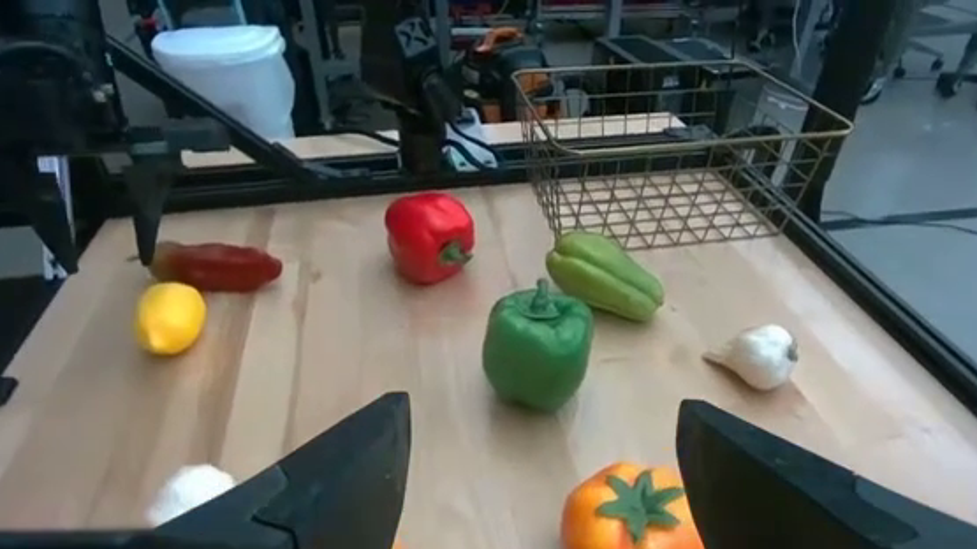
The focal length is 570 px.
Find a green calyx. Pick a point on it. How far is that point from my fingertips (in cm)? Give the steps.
Where the fingertips would meet: pixel (553, 416), depth ≈ 10.9 cm
Green calyx: pixel (639, 509), depth ≈ 29.0 cm
Forward = object depth − fingertip depth = 29.0 − 10.9 = 18.1 cm
Right of the fingertips ≈ 6.2 cm
Down from the fingertips ≈ 7.8 cm
Distance = √(forward² + right² + down²) = √(18.1² + 6.2² + 7.8²) = 20.7 cm
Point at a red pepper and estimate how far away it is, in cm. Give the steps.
Location: (428, 220)
Opposite edges: (425, 194), (438, 279)
Span in the image = √((438 − 425)² + (279 − 194)²) = 86 px
Real span ≈ 7.7 cm
Distance from the camera = focal length × real span ÷ span in the image = 570 × 7.7 ÷ 86 = 51.0 cm
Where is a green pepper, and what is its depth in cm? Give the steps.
Location: (541, 322)
Opposite edges: (522, 404), (550, 292)
Span in the image = √((550 − 522)² + (404 − 292)²) = 115 px
Real span ≈ 8.1 cm
Distance from the camera = focal length × real span ÷ span in the image = 570 × 8.1 ÷ 115 = 40.1 cm
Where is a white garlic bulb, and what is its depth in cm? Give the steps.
Location: (757, 354)
Opposite edges: (739, 377), (771, 324)
Span in the image = √((771 − 739)² + (377 − 324)²) = 62 px
Real span ≈ 4.5 cm
Distance from the camera = focal length × real span ÷ span in the image = 570 × 4.5 ÷ 62 = 41.4 cm
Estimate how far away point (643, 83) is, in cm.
215.3
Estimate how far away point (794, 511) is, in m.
0.071
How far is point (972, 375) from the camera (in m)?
0.425
